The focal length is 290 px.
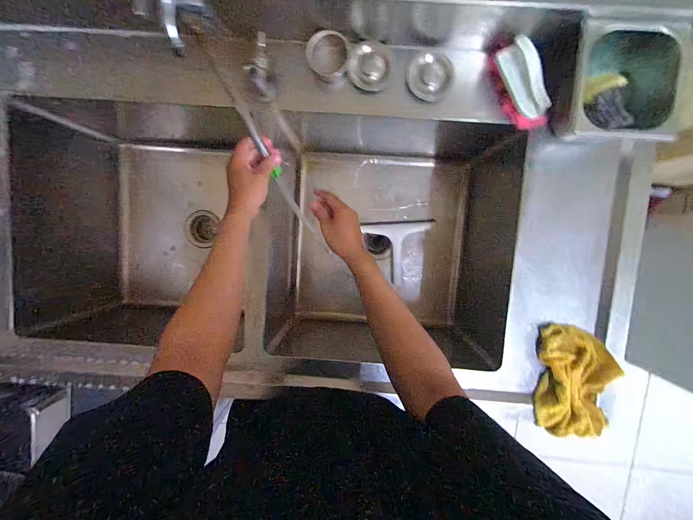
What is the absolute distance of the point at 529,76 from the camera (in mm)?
502

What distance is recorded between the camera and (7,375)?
1.999ft

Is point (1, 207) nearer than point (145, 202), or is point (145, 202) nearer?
point (1, 207)

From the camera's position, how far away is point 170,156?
912mm

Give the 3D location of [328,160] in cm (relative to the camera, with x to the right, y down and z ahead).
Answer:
(-5.3, -29.5, 86.4)

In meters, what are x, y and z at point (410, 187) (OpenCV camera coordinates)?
(0.186, -0.209, 0.849)

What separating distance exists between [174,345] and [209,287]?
87 mm

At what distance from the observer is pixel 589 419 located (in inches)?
23.17

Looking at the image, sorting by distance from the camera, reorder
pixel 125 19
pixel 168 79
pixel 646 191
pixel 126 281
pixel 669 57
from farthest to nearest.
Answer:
pixel 126 281
pixel 168 79
pixel 125 19
pixel 646 191
pixel 669 57

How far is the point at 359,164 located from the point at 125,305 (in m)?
0.863

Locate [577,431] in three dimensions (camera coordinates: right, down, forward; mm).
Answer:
(466, 346, 590)

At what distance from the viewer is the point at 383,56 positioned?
1.804 feet

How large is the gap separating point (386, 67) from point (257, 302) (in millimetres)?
526

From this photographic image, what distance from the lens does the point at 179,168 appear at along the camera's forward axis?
0.928 metres

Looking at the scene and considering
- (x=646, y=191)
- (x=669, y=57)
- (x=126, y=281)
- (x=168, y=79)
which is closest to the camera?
(x=669, y=57)

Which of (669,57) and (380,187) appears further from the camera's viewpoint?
(380,187)

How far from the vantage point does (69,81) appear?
0.650 metres

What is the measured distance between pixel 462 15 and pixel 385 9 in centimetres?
14.1

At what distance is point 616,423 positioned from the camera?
1695 mm

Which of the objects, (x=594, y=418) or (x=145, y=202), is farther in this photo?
(x=145, y=202)

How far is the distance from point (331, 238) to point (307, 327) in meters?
0.345

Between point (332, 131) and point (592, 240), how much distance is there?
66.9cm

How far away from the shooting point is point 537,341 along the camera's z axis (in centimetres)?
60.1
